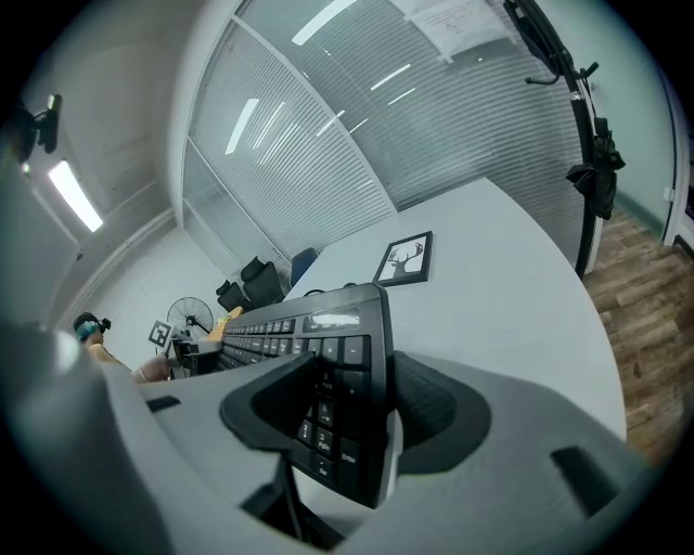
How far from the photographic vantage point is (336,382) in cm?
9.6

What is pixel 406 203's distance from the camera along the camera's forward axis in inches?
29.42

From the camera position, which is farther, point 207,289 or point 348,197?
point 207,289

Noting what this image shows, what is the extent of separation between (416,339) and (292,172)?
103.6cm

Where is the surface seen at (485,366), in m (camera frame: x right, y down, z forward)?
(0.171, 0.117, 0.150)

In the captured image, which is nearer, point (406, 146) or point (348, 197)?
point (406, 146)

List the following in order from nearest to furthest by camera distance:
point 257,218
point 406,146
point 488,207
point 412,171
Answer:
point 488,207 < point 406,146 < point 412,171 < point 257,218

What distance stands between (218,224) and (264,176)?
1244mm

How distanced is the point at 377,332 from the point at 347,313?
22mm

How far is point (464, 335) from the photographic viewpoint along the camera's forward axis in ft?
0.653

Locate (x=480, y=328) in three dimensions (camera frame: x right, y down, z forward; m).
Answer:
(0.189, 0.080, 0.188)

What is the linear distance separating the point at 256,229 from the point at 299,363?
5.254ft

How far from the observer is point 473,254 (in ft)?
0.956

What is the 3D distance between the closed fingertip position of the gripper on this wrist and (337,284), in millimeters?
464

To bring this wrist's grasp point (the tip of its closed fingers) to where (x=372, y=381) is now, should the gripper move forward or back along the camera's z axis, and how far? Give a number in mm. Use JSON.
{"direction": "back", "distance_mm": 21}

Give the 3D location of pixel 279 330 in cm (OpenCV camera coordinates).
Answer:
(-5.8, 4.8, 12.5)

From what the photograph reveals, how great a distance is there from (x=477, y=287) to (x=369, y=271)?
12.34 inches

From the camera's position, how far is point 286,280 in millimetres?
1780

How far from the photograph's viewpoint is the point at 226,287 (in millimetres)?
2581

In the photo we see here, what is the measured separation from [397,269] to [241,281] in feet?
9.604

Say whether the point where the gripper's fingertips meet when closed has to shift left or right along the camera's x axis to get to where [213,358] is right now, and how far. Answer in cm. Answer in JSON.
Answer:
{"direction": "left", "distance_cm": 29.1}

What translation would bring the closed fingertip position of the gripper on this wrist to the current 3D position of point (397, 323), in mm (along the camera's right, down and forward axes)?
(100, 43, 188)

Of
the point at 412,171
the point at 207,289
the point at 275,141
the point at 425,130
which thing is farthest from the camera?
the point at 207,289

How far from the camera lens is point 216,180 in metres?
1.135

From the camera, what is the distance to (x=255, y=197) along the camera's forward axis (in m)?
1.102

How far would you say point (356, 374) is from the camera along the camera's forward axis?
0.091 metres

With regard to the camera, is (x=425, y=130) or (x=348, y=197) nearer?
(x=425, y=130)
